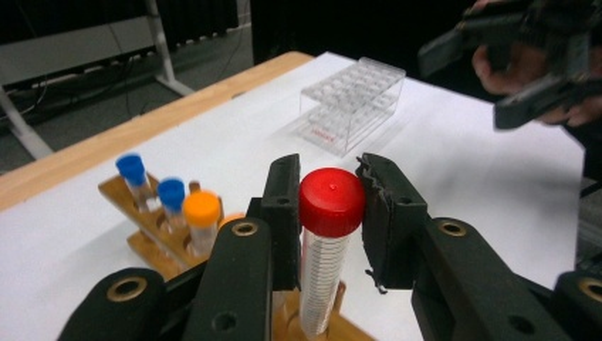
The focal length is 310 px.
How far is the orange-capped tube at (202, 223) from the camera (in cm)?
17.7
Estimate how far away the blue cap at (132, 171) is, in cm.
21.3
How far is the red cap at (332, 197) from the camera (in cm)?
9.6
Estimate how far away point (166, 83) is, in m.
1.808
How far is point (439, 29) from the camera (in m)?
0.907
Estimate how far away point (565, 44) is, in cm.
20.5
